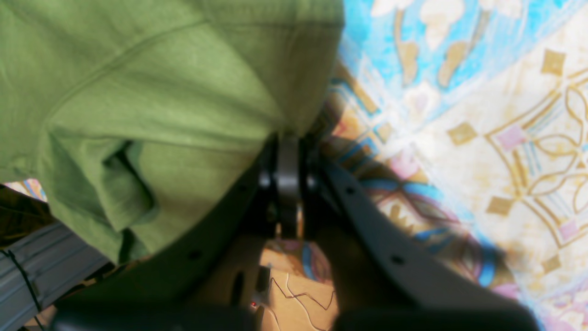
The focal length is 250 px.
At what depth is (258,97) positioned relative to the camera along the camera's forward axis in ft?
0.348

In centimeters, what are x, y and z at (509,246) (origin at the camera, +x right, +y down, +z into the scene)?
(8.8, 3.3, 10.1)

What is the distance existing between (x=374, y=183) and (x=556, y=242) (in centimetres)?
7.1

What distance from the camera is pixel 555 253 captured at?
0.316 feet

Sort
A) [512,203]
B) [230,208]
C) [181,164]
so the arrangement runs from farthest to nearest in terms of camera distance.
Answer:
[181,164] → [512,203] → [230,208]

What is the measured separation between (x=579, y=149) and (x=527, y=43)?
0.132 feet

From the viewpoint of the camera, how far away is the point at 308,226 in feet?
0.318

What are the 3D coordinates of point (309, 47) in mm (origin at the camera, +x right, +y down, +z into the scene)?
(6, -44, 93)

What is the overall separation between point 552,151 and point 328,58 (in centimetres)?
8.5

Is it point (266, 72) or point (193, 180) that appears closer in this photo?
point (266, 72)

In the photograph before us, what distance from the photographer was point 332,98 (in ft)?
0.332

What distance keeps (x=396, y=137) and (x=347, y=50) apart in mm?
39

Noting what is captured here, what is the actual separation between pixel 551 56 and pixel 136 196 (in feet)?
0.651

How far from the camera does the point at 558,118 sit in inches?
3.24

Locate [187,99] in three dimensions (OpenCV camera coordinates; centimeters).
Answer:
(-4.9, -3.1, 11.7)

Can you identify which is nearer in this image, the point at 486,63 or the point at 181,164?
the point at 486,63

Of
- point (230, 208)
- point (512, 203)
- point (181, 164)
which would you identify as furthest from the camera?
point (181, 164)

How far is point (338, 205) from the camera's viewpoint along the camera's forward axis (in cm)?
7.7

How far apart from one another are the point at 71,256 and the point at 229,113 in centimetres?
33.3

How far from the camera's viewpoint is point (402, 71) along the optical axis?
93 millimetres

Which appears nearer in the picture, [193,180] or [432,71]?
[432,71]

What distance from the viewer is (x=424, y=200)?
0.347 feet

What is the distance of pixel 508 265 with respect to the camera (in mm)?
104
